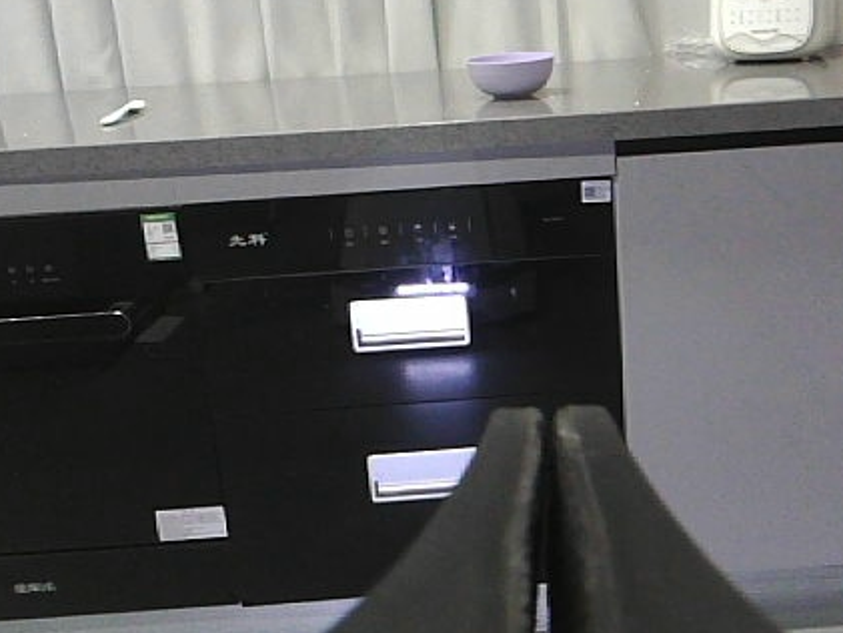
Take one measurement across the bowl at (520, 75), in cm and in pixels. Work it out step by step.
Real span: about 11.5 cm
Edge pixels: (469, 75), (549, 75)
Span in the image = 549 - 469 = 80 px
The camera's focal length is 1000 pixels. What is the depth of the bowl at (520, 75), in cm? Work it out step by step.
Distance = focal length * real span / span in the image = 1000 * 11.5 / 80 = 143.8 cm
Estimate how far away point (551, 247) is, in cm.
136.8
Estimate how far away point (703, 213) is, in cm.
135.2
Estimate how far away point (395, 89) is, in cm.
166.2
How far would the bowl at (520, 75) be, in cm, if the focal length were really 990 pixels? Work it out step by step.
Distance = focal length * real span / span in the image = 990 * 11.5 / 80 = 142.3 cm
